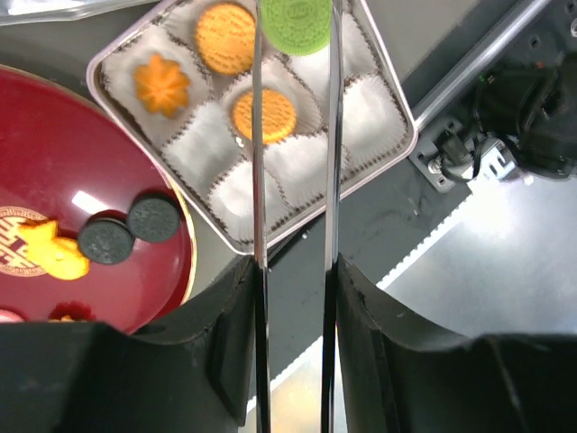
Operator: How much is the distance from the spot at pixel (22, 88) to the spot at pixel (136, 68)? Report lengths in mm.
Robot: 85 millimetres
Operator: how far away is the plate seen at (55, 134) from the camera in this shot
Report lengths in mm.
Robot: 276 millimetres
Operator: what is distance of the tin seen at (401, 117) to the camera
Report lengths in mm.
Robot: 291 millimetres
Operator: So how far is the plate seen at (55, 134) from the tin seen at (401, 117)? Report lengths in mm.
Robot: 279 millimetres
